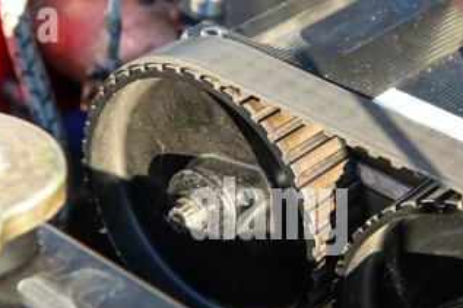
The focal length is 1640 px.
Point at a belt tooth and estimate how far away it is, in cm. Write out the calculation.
Position in the image: (324, 172)
Endpoints: (297, 186), (346, 161)
Span in the image = √((346 - 297)² + (186 - 161)²) = 55 px
Physical span ≈ 2.1 cm
Depth = focal length · physical span / span in the image = 1640 · 2.1 / 55 = 62.6 cm
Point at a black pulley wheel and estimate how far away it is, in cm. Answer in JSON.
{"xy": [170, 158], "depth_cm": 68.8}
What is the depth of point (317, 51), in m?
0.677
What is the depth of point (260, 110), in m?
0.623
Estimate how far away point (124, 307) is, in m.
0.504
